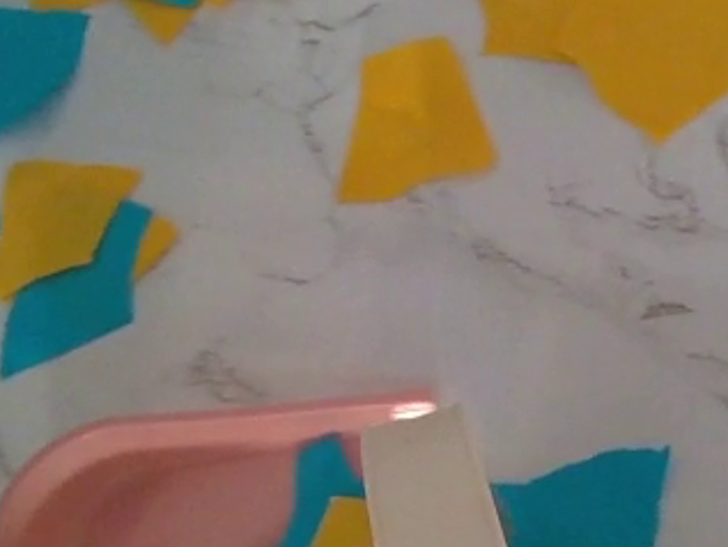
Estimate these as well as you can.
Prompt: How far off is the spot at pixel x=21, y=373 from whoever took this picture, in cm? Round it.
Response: 32 cm

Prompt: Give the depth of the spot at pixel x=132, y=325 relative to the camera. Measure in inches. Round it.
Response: 12 in

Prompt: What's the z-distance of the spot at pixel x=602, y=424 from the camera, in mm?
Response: 253 mm

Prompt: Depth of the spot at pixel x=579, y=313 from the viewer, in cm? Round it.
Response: 27 cm

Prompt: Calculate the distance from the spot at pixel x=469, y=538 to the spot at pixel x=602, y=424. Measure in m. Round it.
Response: 0.11 m

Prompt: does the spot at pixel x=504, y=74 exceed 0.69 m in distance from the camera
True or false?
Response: false

